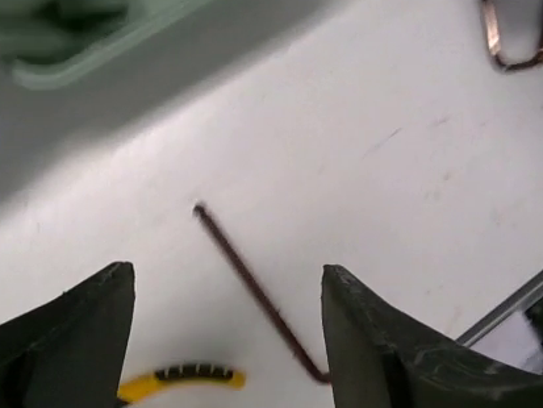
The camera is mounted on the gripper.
What depth would a depth sensor at the camera report for the black hex key at x=254, y=291, in m? Just the number.
0.350
Which one's nearer, the point at x=427, y=329 or the point at x=409, y=144?
point at x=427, y=329
What's the depth of the point at x=275, y=265 in this frame, in m? Just the number.
0.355
How far is the point at x=417, y=287 from me, looking through this camera, in m? Just the number.
0.382
what depth is the point at x=259, y=75 at
Measure in m. Just the number.
0.351
